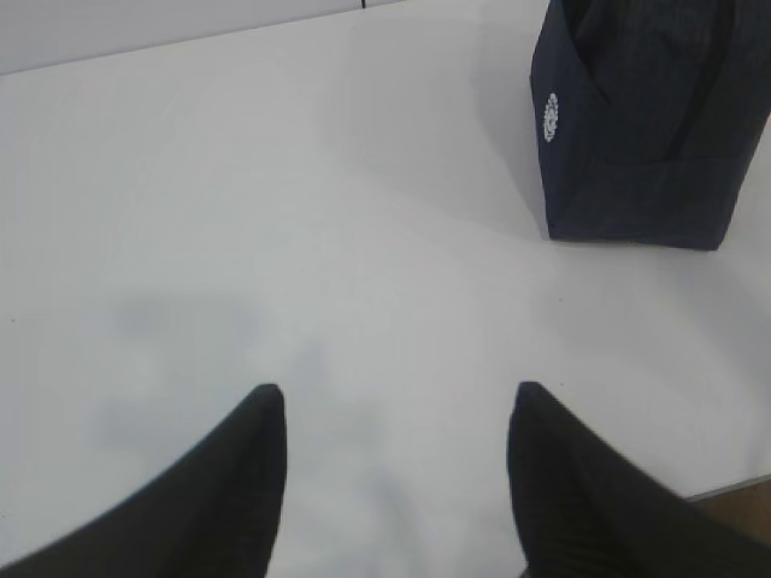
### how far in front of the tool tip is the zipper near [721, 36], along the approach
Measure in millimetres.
Estimated 235 mm.

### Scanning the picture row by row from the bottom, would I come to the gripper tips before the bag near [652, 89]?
Yes.

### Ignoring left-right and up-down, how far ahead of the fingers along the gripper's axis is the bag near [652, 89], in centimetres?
26.1 cm from the fingertips.

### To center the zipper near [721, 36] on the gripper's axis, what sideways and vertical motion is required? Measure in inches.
Shift 6.7 in right and 2.9 in up.

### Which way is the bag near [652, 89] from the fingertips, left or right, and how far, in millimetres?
Best guess: 151 mm right.

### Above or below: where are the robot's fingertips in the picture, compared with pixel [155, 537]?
In the picture, the robot's fingertips are above pixel [155, 537].

